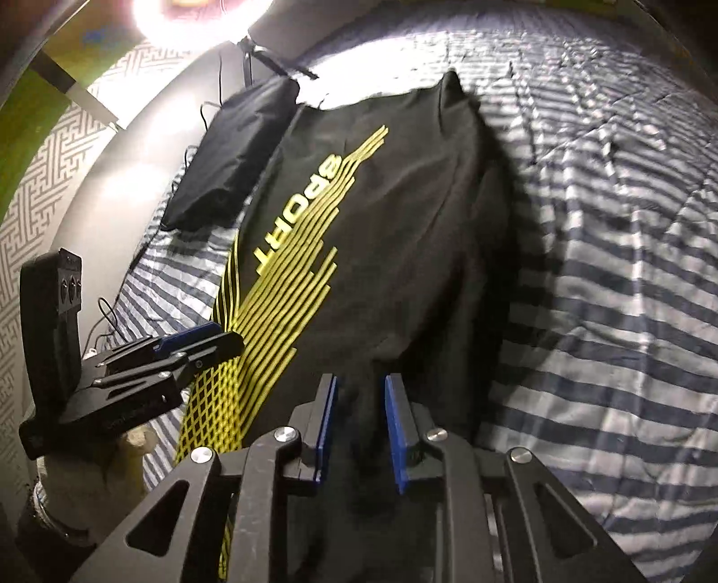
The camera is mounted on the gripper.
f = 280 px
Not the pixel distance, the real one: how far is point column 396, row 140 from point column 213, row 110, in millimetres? 600 millimetres
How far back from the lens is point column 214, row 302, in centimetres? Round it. 22 centimetres
